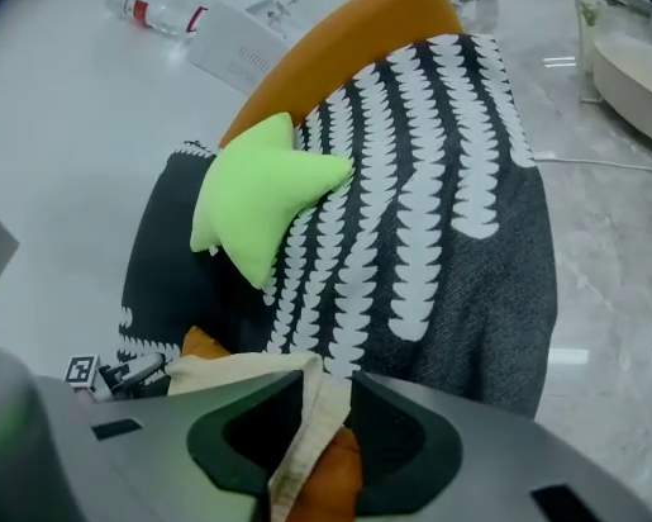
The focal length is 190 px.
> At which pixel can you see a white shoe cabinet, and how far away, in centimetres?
can't see any white shoe cabinet
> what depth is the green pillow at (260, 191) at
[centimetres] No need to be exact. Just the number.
26
